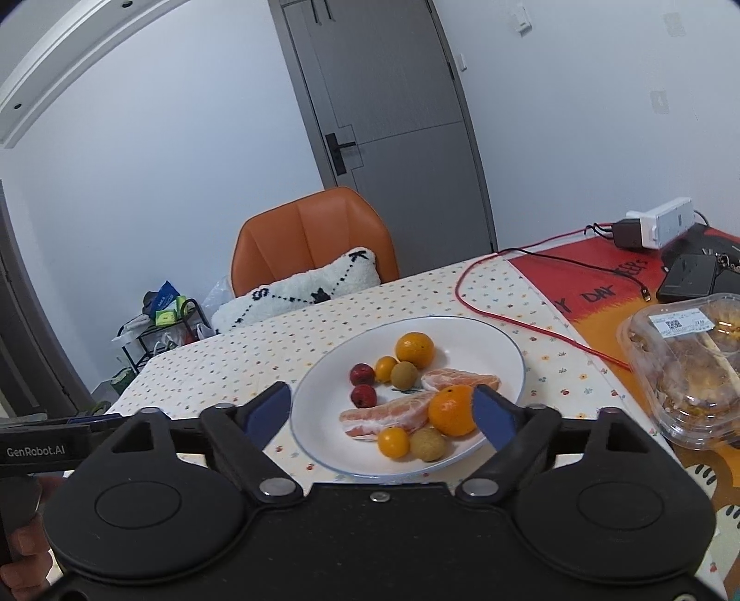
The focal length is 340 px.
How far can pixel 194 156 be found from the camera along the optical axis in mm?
1654

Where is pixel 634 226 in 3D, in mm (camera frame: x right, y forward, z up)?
(398, 424, 123)

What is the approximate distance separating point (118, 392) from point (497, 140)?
9.112 ft

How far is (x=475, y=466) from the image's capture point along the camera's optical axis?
0.230 m

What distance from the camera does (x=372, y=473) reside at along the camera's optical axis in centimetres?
23.4

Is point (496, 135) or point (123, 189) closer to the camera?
point (496, 135)

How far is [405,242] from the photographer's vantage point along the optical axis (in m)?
1.972

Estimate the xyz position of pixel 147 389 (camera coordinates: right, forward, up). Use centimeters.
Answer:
(-40.4, 48.6, -14.7)

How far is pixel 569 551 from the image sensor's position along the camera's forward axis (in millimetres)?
36

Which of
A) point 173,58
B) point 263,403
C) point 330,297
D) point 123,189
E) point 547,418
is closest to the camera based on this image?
point 547,418

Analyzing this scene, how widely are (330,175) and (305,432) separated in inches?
68.06

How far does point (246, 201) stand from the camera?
5.917 ft

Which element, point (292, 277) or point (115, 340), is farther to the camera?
point (115, 340)

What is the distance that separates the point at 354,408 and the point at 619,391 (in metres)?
0.248

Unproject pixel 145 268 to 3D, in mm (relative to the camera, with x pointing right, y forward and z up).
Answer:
(-1538, 1879, 240)

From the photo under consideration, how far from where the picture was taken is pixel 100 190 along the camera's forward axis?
5.330 feet

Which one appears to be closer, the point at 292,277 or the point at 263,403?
the point at 263,403

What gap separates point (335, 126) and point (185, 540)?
1929 mm

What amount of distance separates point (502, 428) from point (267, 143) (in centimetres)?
195.1

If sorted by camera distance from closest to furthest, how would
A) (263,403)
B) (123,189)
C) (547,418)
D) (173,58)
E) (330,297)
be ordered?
(547,418) < (263,403) < (330,297) < (173,58) < (123,189)

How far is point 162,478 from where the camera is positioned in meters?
0.050

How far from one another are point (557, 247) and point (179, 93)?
2.090m

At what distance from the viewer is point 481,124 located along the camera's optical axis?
1569mm
